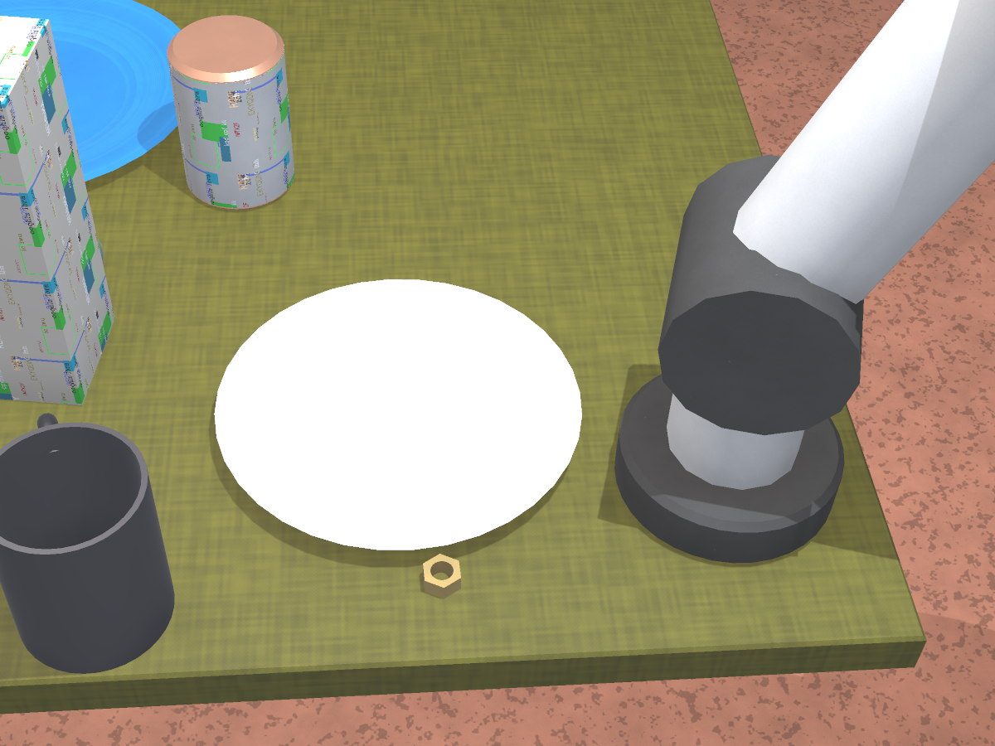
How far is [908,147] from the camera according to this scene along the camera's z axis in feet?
1.940

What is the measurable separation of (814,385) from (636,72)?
482 mm

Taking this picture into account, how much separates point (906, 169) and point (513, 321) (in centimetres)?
32.7

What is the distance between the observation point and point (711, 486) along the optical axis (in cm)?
76.4

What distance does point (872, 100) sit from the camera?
0.594 meters

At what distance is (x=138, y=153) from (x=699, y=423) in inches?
18.05

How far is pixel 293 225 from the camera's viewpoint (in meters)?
0.954

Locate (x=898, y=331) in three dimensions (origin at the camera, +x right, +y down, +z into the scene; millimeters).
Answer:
(505, -53, 1787)

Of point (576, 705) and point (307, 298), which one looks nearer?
point (307, 298)

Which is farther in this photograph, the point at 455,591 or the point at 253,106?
the point at 253,106

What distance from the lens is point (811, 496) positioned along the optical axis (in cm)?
76.2

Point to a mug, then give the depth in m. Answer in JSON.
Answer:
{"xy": [98, 578], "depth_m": 0.661}

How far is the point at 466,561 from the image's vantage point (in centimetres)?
76.7

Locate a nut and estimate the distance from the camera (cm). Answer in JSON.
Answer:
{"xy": [441, 567], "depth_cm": 75.8}

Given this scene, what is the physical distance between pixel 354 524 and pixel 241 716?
68.5 centimetres

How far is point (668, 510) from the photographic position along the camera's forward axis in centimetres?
75.7

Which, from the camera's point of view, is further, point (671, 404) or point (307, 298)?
point (307, 298)

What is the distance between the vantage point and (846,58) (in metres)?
2.208

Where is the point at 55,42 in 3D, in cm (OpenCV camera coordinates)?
(-33.8, -25.3, 108.5)
